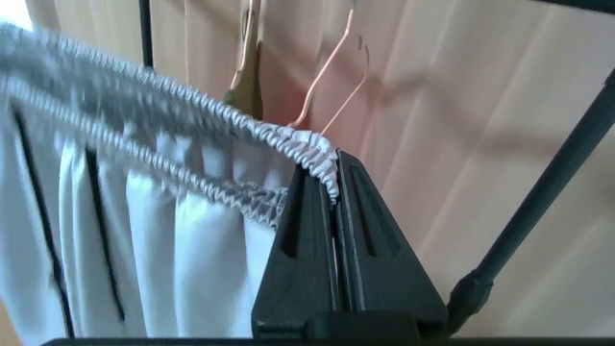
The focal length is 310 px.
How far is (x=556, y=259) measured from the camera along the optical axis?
19.45 inches

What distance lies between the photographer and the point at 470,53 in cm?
44.3

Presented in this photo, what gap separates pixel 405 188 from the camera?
592 mm

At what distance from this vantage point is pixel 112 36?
87.9cm

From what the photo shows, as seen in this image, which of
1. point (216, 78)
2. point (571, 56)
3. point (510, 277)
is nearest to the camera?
point (571, 56)

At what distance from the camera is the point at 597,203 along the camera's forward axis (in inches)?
17.09

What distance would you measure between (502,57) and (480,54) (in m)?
0.027

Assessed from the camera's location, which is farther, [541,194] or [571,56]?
[571,56]

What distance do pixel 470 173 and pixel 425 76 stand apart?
0.175 metres

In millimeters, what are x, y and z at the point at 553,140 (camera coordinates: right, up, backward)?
(340, 47, -427)

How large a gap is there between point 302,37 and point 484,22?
0.966 feet

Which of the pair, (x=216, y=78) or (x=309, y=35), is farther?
(x=216, y=78)

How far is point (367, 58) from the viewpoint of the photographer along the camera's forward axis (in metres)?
0.519

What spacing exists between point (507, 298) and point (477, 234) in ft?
0.466

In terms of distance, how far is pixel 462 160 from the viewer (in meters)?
0.511

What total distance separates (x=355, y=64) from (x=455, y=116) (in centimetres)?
18.6

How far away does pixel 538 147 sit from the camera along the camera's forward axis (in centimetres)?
44.0

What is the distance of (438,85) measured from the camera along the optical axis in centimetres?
48.4

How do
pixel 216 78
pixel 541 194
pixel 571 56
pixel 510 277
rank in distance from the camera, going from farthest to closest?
pixel 216 78
pixel 510 277
pixel 571 56
pixel 541 194

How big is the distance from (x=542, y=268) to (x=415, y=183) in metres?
0.243

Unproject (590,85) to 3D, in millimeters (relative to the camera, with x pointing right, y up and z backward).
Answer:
(349, 111, -381)

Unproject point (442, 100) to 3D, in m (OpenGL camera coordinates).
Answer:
(0.214, 0.117, -0.491)

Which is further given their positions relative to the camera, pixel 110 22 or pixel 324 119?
pixel 110 22
